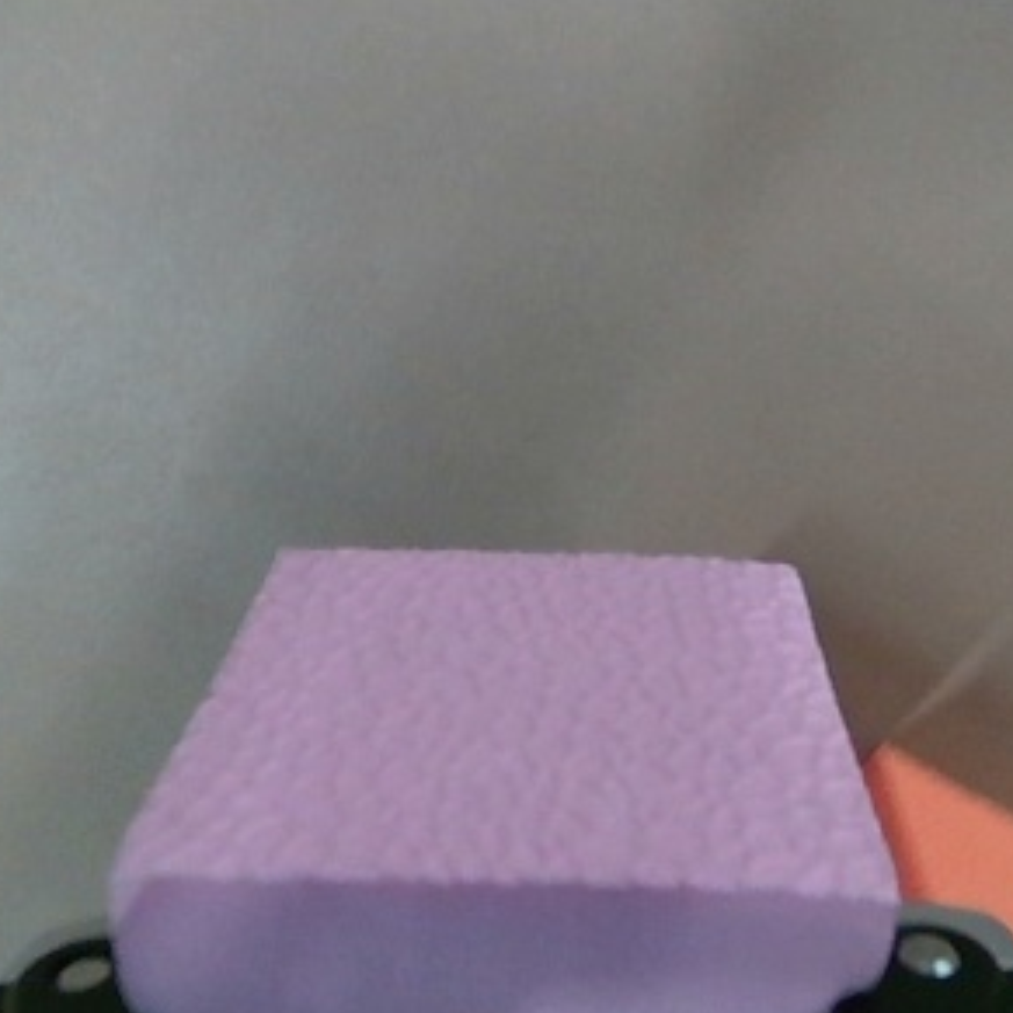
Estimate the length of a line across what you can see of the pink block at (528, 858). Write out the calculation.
True size ≈ 6.0 cm
Edge pixels: (120, 858), (885, 858)
Size in the image = 885 - 120 = 765 px
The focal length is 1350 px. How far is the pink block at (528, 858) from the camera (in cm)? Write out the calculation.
Distance from the camera = focal length * true size / size in the image = 1350 * 6.0 / 765 = 10.6 cm
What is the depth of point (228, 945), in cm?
10.1
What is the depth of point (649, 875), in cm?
10.1
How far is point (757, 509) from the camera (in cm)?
33.2
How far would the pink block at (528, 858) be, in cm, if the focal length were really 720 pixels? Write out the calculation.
Distance from the camera = focal length * true size / size in the image = 720 * 6.0 / 765 = 5.6 cm
